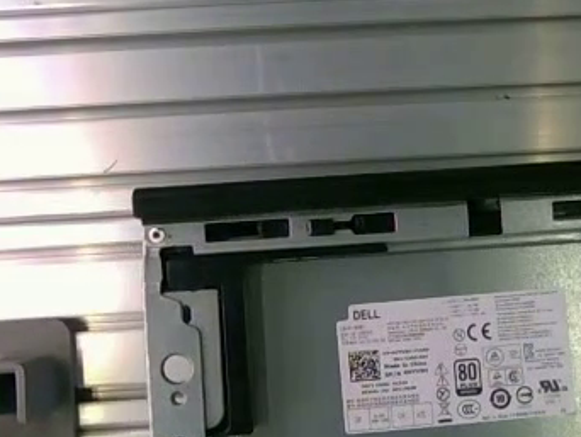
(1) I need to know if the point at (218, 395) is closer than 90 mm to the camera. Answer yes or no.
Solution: No
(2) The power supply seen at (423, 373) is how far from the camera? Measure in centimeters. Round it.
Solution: About 22 cm.
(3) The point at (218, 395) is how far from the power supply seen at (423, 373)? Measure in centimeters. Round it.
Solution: They're about 7 cm apart.
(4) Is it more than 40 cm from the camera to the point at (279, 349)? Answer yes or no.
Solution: No
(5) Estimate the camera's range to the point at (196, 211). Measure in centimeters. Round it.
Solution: I'd estimate 22 cm.
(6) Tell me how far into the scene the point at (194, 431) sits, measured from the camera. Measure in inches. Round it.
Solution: The depth is 8 in.
